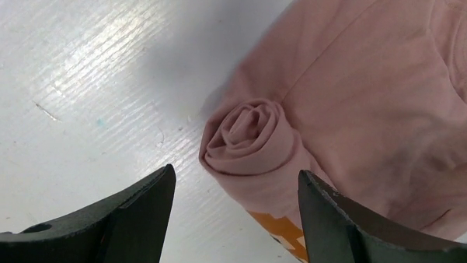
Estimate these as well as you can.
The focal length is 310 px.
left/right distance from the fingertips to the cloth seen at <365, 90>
Right 9.3 cm.
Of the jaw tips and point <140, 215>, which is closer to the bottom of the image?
Point <140, 215>.
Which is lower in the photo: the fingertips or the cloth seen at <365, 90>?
The fingertips.
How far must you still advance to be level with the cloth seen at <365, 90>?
Roughly 9.2 cm.
